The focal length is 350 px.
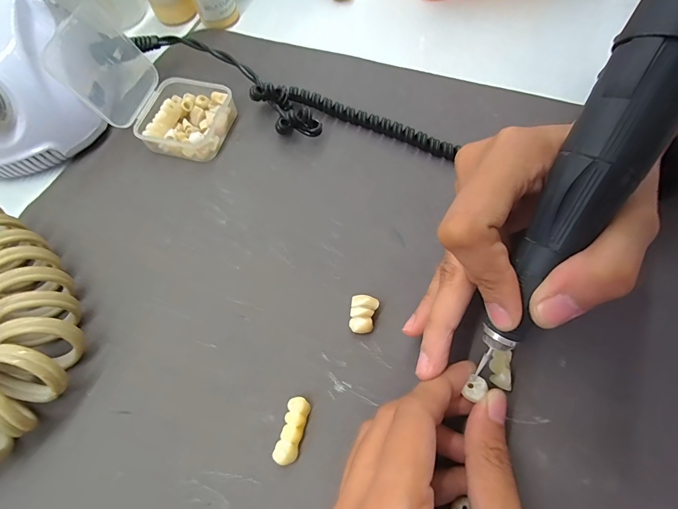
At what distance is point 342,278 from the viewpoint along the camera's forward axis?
0.652ft

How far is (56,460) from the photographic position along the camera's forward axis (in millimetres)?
170

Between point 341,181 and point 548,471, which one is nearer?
point 548,471

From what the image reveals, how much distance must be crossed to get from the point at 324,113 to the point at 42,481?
0.839 ft

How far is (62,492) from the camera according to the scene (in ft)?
0.534

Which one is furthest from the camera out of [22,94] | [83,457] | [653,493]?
[22,94]

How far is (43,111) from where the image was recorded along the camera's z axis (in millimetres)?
222

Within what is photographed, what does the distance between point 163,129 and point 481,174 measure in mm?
211

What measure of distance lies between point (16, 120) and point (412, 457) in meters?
0.288

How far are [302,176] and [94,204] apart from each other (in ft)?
0.440

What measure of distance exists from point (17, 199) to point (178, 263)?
141 mm

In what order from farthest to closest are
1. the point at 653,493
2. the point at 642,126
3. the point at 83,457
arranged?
the point at 83,457, the point at 653,493, the point at 642,126

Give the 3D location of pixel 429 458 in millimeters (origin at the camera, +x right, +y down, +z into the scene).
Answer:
(31, 69, 119)

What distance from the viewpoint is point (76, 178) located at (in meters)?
0.239

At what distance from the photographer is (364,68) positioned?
0.897ft

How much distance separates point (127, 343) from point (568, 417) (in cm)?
22.4

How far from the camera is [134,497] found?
0.161 meters

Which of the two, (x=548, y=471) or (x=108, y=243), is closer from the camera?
(x=548, y=471)

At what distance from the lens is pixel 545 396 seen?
0.167 m

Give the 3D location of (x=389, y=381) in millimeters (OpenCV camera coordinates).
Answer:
(25, 62, 172)

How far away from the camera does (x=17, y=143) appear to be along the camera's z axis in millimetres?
224

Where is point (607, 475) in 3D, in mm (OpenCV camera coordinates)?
(114, 94, 149)

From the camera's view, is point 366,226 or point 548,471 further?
point 366,226
